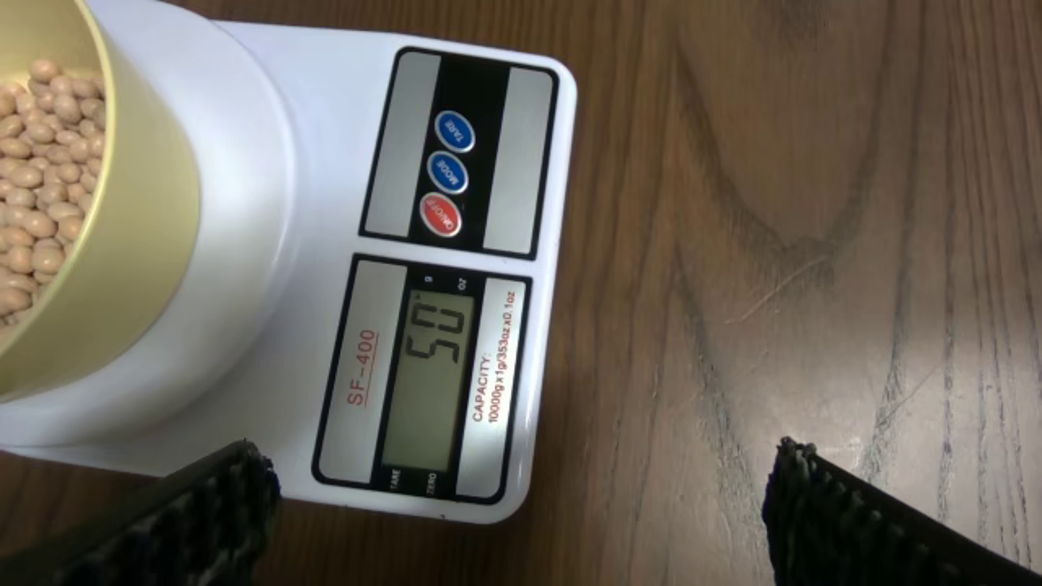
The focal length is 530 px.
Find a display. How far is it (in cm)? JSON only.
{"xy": [435, 334], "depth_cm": 16.0}
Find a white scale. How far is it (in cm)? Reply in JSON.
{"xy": [342, 347], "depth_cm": 15.8}
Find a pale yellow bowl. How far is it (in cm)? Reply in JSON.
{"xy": [114, 287], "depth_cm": 11.6}
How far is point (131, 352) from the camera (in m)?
0.145
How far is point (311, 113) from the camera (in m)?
0.173
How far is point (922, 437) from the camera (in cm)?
16.2
